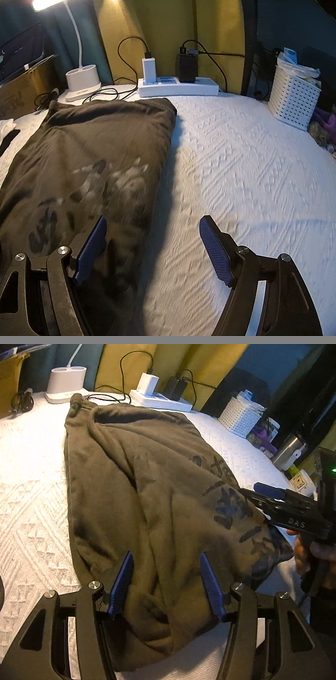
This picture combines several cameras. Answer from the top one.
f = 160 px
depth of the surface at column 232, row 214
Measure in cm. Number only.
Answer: 15.1
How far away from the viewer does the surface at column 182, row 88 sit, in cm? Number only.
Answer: 32.6
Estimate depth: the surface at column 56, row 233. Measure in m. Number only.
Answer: 0.103
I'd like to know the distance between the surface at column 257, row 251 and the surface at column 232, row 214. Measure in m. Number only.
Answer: 0.048
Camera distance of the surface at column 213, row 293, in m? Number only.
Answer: 0.101
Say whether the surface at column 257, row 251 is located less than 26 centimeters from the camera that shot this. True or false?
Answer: true
